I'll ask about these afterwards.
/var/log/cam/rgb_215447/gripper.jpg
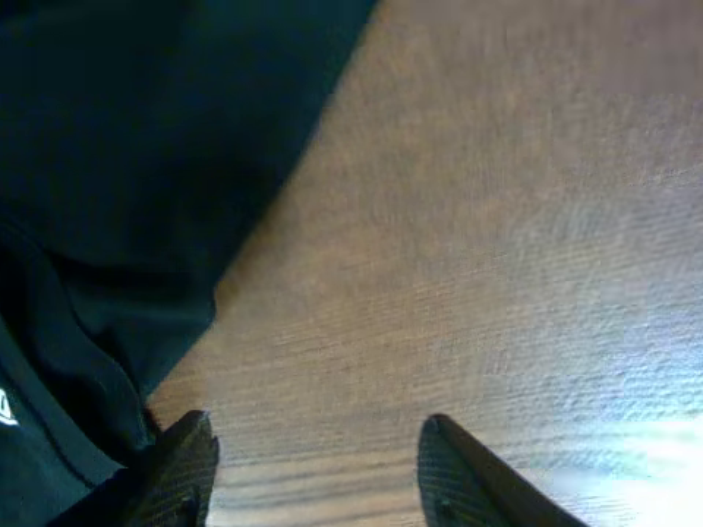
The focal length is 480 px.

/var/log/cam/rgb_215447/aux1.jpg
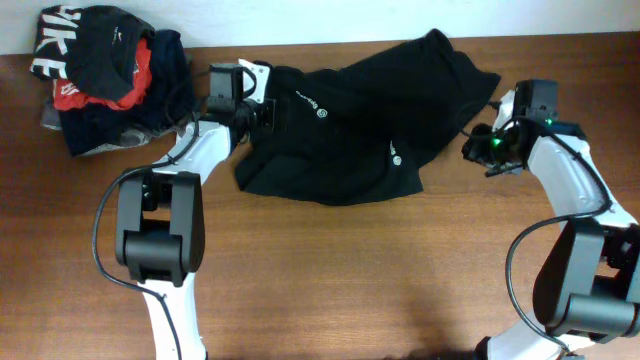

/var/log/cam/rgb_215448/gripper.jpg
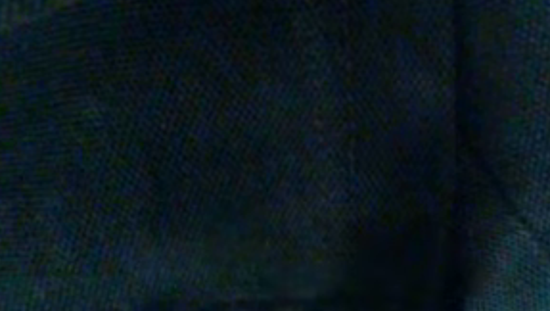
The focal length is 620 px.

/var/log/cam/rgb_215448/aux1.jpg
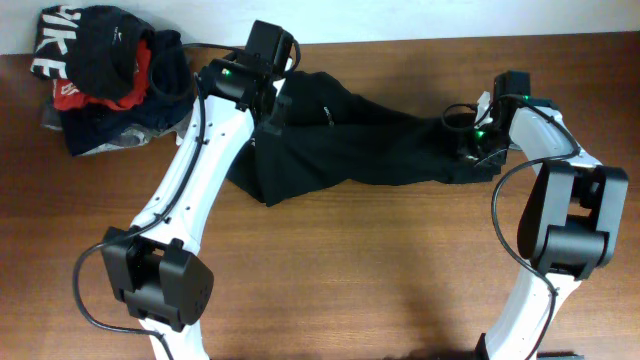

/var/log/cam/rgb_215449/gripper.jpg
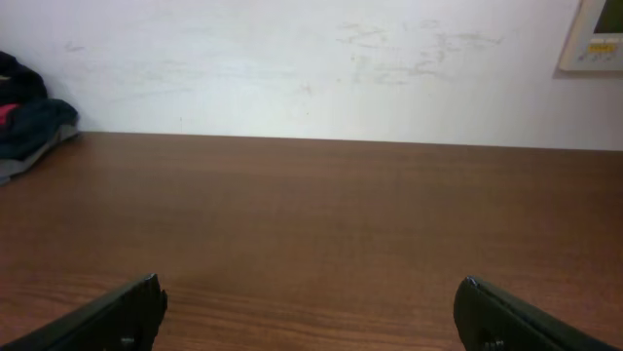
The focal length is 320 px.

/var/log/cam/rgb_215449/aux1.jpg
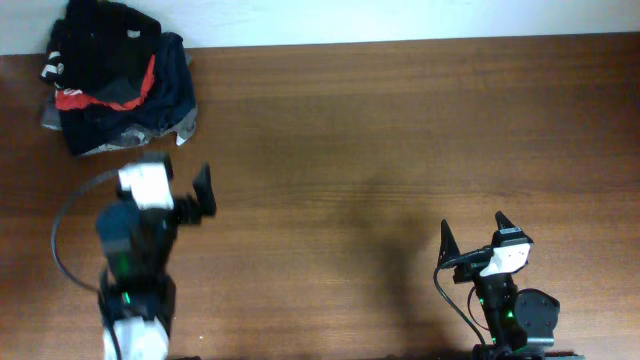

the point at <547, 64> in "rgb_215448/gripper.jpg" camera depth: 7 cm.
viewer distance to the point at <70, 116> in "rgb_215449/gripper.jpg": 64 cm.
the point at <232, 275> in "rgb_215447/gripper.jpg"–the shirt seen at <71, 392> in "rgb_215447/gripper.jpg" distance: 8 cm.
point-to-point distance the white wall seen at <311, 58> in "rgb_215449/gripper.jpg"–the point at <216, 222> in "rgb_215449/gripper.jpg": 33 cm.
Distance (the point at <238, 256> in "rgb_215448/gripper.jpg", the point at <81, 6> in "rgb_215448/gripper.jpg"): 4 cm.
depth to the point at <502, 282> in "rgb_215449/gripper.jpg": 31 cm.
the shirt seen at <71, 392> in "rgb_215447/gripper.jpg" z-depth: 18 cm.
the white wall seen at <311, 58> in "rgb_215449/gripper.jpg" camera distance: 55 cm.
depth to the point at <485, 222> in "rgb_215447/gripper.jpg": 17 cm.
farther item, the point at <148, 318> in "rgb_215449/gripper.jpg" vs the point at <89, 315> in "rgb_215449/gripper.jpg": The point at <148, 318> in "rgb_215449/gripper.jpg".
